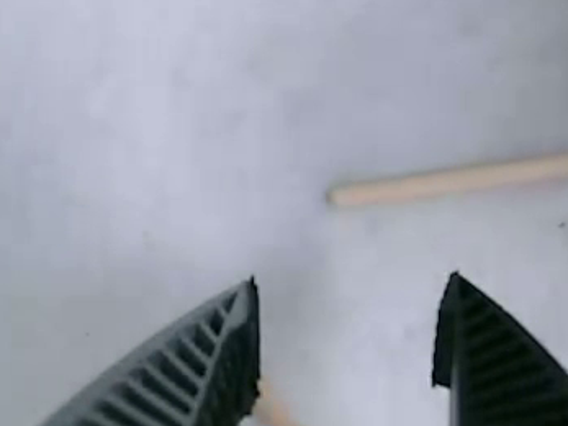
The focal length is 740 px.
<question>How far into the scene is the spot at (35, 307), counting from the camera? Roughly is fine.</question>
<answer>18 centimeters</answer>
<question>depth from camera for the spot at (436, 92)
Roughly is fine.</question>
<answer>17 centimeters</answer>
<question>Need depth of the spot at (226, 356) from the camera. Roughly is fine.</question>
<answer>11 centimeters</answer>
<question>Calculate the distance from the spot at (298, 167) to the spot at (436, 92). Roughly is fine.</question>
<answer>4 centimeters</answer>
<question>Find the depth of the spot at (336, 205). Roughly is fine.</question>
<answer>17 centimeters</answer>
